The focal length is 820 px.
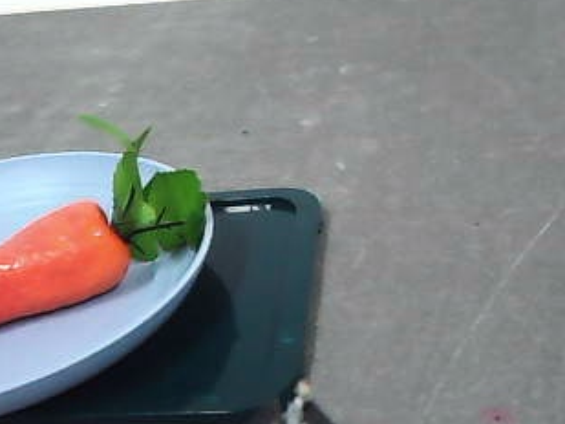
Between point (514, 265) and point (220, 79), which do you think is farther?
point (220, 79)

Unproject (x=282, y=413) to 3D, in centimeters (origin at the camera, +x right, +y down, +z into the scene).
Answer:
(0.0, 3.0, 12.0)

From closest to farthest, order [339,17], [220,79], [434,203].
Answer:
1. [434,203]
2. [220,79]
3. [339,17]

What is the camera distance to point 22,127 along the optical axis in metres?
0.56

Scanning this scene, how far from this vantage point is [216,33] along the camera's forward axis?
2.222 feet

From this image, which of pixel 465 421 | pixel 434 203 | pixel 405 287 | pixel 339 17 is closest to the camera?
pixel 465 421

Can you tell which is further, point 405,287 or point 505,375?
point 405,287

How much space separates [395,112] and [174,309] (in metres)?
0.22

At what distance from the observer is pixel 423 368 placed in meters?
0.31

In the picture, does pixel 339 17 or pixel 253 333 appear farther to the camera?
pixel 339 17

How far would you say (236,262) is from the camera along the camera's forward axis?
1.242ft

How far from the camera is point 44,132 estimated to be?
547 millimetres

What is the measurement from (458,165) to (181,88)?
8.97 inches

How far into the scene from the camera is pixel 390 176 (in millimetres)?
438

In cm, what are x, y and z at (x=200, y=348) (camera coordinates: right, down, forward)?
(-3.3, 5.5, 32.7)

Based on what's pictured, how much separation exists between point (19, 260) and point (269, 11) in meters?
0.43

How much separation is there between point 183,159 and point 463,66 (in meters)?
0.20

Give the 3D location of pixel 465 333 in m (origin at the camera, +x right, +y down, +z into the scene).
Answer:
(0.072, 0.048, 0.322)

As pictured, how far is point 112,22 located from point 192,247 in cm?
42.7

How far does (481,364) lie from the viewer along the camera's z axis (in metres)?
0.31

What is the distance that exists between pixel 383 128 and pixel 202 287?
17.6cm

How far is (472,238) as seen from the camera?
1.240ft

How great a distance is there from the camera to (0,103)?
603mm
